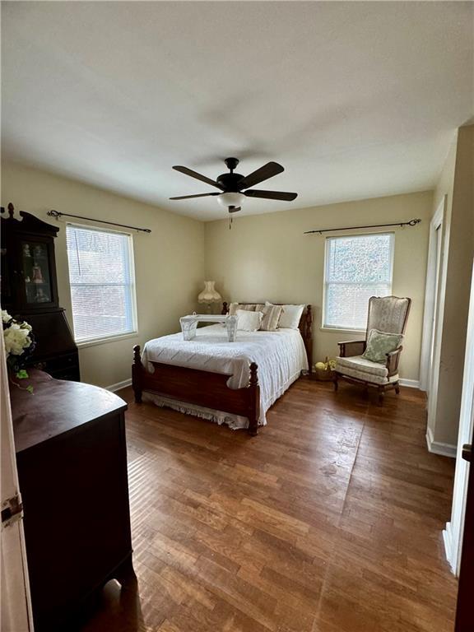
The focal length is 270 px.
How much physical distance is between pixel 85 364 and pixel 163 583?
265cm

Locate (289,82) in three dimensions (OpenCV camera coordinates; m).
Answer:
(0.31, -1.37, 1.61)

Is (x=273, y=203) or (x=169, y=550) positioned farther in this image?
(x=273, y=203)

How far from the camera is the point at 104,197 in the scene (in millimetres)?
3516

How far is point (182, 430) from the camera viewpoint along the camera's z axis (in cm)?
270

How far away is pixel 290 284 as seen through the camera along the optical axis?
455cm

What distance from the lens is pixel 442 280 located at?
96.4 inches

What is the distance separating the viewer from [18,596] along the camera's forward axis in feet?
2.42

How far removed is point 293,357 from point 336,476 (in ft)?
6.08

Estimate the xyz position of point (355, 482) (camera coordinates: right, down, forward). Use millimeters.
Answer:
(862, 1216, 2000)

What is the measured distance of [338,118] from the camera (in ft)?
6.49

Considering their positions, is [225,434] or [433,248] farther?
[433,248]

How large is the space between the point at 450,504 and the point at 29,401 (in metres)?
2.54

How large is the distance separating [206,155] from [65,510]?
2704mm

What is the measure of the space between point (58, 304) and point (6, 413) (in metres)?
2.62

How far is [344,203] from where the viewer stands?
159 inches

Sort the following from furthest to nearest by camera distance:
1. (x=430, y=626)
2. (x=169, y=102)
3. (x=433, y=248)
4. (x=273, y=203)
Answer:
(x=273, y=203), (x=433, y=248), (x=169, y=102), (x=430, y=626)

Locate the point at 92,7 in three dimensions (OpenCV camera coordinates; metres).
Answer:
(-0.63, -1.33, 1.19)

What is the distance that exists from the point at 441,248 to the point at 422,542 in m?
2.40

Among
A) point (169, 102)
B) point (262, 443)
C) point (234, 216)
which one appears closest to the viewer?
point (169, 102)

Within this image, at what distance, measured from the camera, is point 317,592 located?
1.29 metres

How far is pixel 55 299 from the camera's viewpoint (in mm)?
2875

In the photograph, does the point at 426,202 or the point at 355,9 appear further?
the point at 426,202
